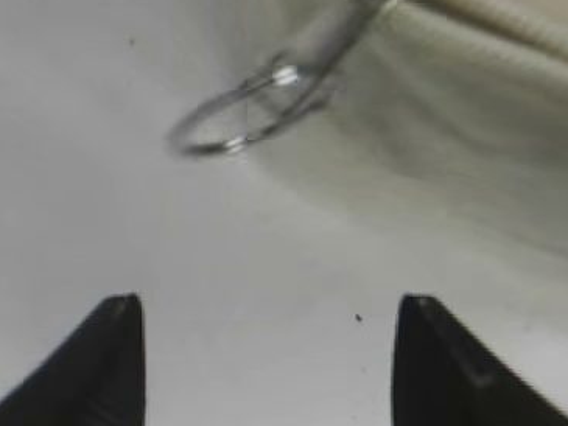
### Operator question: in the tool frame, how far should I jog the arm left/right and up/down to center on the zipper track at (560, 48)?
0.041 meters to the right, 0.049 meters up

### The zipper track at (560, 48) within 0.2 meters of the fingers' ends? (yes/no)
yes

